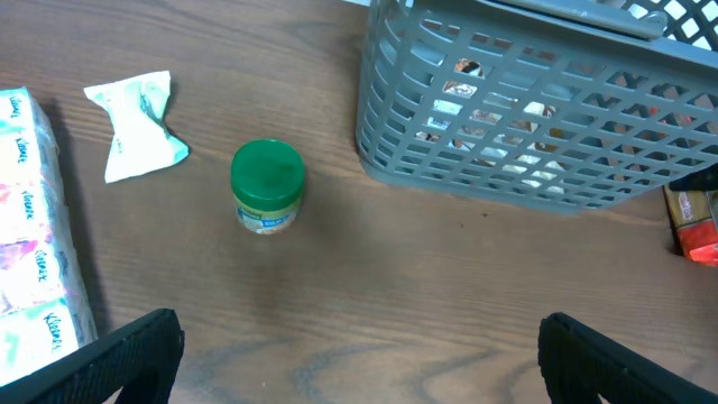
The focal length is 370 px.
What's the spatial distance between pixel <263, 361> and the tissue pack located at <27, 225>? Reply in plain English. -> Somewhere around 22.2 centimeters.
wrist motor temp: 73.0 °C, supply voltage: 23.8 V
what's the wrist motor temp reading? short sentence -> The wrist motor temperature is 73.0 °C.
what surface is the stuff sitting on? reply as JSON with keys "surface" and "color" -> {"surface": "wood-grain tabletop", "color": "brown"}
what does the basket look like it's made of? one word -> Plastic
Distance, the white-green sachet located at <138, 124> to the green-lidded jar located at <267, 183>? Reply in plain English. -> Best guess: 15.5 centimeters.
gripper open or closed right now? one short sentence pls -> The gripper is open.
